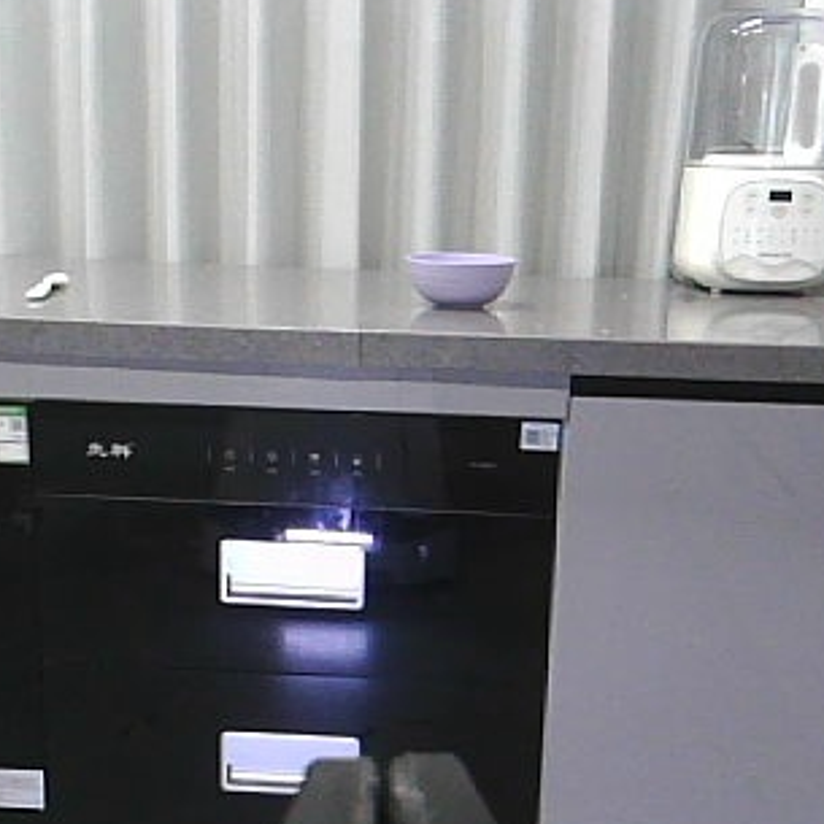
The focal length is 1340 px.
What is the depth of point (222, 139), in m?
2.049
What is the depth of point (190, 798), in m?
1.601
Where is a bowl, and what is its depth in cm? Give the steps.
Position in the image: (457, 279)
Endpoints: (412, 279), (509, 279)
Size in the image = 509 - 412 = 97 px
Real size ≈ 11.4 cm
Distance = focal length × real size / size in the image = 1340 × 11.4 / 97 = 157.5 cm
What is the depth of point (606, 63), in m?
1.902
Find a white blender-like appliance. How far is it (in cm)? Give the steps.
Position in the image: (757, 198)
Endpoints: (752, 287), (767, 12)
Size in the image = √((767 - 752)² + (287 - 12)²) = 275 px
Real size ≈ 36.3 cm
Distance = focal length × real size / size in the image = 1340 × 36.3 / 275 = 176.9 cm
